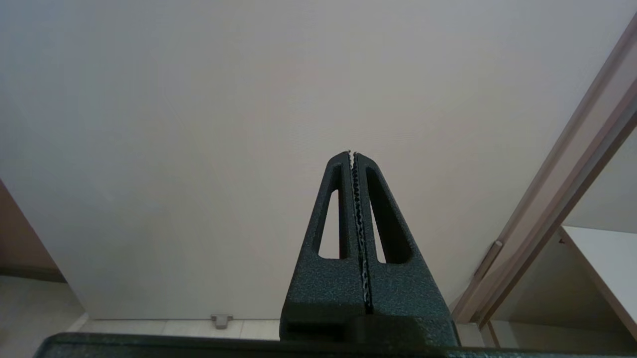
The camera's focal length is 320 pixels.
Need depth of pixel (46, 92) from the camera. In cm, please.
44.6 centimetres or so.
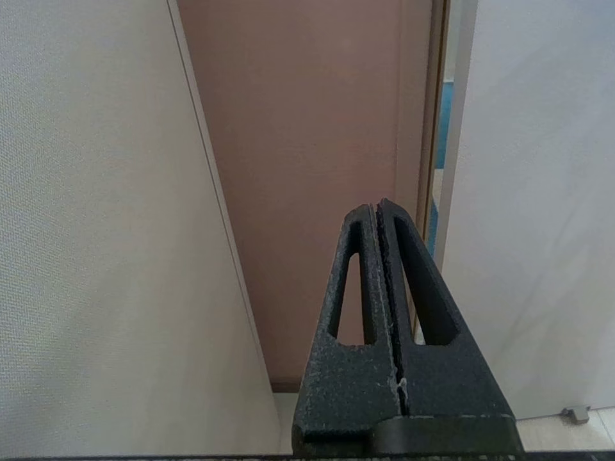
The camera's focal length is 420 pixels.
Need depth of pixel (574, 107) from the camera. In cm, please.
42.3 centimetres or so.
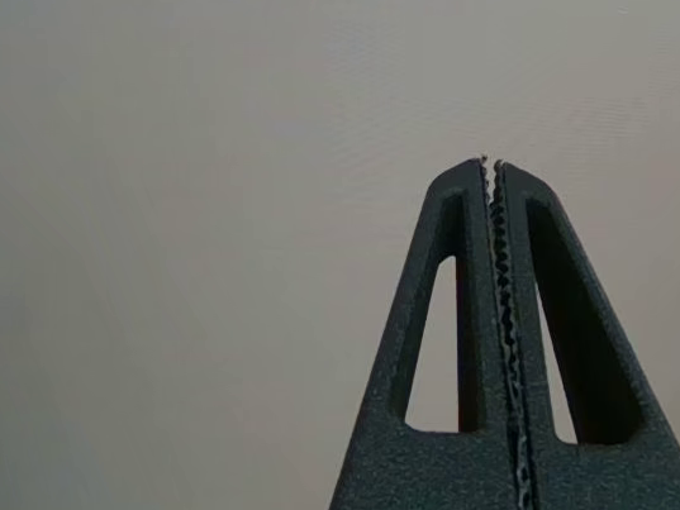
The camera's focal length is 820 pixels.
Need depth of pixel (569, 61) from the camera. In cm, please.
46.2 centimetres or so.
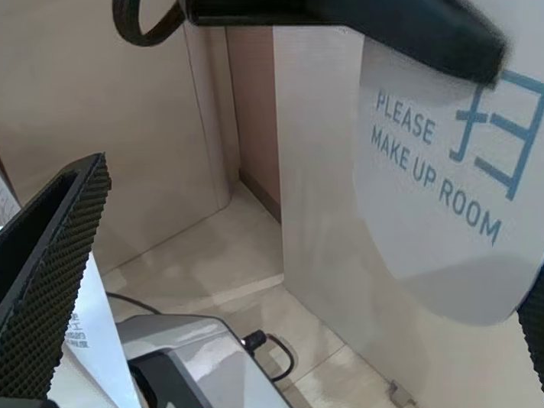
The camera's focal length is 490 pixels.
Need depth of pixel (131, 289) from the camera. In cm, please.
105.8 centimetres or so.
